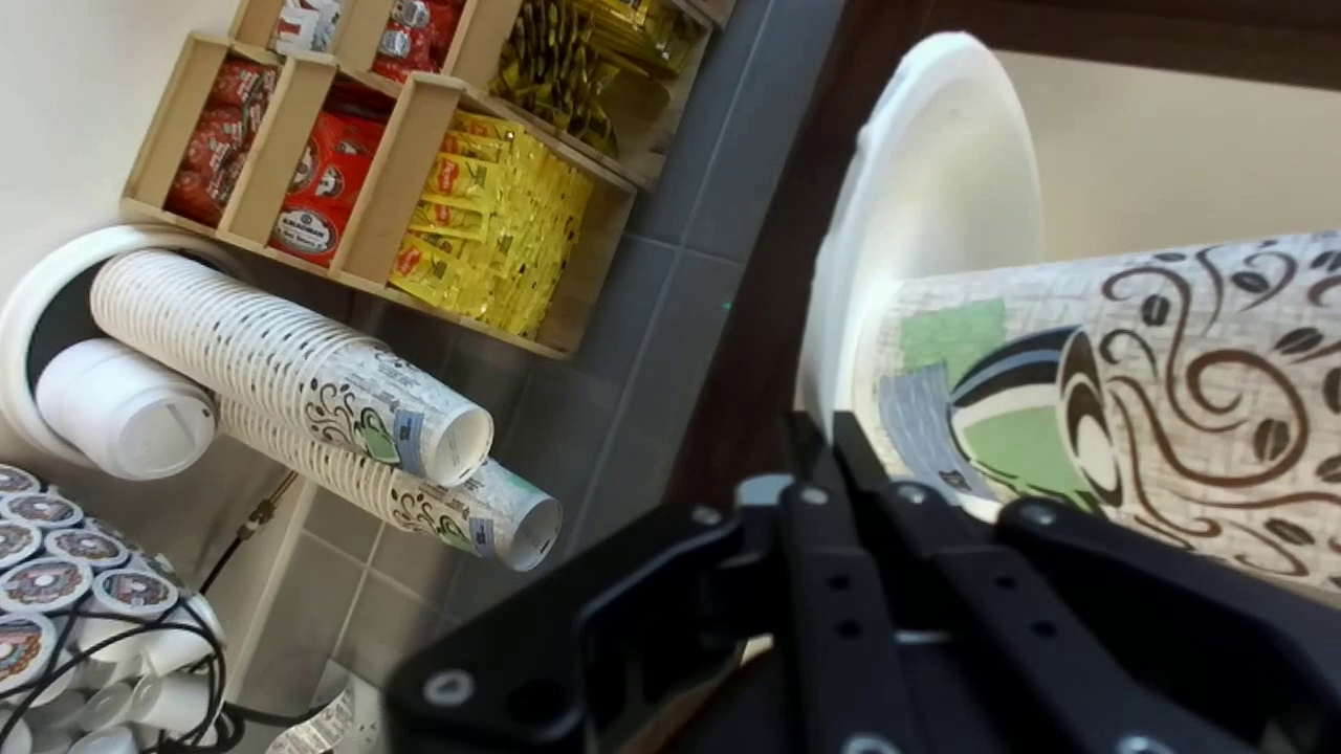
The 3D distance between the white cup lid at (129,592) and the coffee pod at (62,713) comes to 14 centimeters.
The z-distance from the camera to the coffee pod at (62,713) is 56 centimeters.
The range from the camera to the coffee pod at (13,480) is 60 centimeters.
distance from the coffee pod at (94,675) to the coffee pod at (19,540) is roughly 12 centimeters
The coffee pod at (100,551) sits 55 centimeters from the camera.
